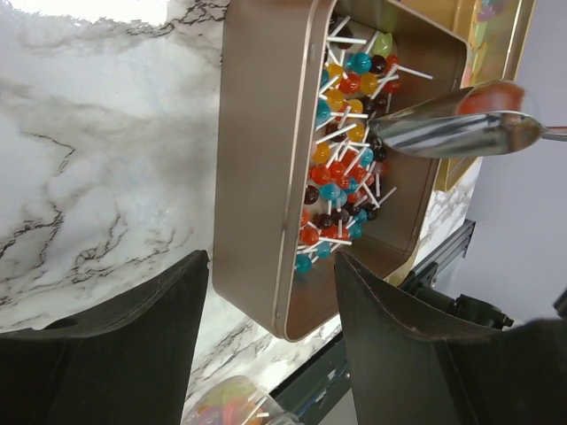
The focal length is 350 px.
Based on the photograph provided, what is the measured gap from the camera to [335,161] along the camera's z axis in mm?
258

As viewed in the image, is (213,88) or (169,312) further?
(213,88)

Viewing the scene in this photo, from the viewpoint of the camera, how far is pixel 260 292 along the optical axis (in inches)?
7.24

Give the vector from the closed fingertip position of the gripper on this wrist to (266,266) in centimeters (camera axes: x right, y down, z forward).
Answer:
(-0.4, 0.7, 2.7)

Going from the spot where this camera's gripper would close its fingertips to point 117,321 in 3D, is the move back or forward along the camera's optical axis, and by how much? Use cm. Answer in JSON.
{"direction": "back", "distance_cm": 7.3}

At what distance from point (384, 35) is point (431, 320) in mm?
238

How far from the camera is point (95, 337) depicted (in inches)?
2.45

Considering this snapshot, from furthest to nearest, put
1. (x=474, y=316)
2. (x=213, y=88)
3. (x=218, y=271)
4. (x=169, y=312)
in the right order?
1. (x=474, y=316)
2. (x=218, y=271)
3. (x=213, y=88)
4. (x=169, y=312)

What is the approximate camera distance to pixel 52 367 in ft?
0.166

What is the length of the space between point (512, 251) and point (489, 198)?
0.123m

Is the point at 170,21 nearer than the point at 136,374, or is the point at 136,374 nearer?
the point at 136,374

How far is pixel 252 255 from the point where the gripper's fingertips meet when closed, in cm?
3.5

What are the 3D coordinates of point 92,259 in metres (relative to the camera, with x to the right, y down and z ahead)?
(-0.087, 0.019, 0.156)

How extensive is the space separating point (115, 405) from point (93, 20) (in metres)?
0.129

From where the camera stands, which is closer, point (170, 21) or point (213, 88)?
point (170, 21)

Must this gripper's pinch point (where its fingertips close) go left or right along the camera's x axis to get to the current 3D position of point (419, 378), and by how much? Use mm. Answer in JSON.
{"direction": "right", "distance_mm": 29}

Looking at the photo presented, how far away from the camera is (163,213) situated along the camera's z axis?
17.5 cm

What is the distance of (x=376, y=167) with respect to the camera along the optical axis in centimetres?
30.8

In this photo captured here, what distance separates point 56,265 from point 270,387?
0.797 feet

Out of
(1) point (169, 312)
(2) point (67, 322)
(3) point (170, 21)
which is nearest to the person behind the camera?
(2) point (67, 322)

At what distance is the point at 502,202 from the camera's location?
0.708m

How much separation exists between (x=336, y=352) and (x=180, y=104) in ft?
1.172

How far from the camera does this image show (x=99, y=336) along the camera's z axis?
6.4 cm

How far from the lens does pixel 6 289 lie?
0.134 meters

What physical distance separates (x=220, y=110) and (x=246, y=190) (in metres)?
0.045

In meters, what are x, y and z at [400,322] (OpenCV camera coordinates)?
(0.025, 0.023, 0.075)

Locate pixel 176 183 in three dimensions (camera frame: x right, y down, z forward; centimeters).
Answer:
(-5.5, -1.7, 17.5)
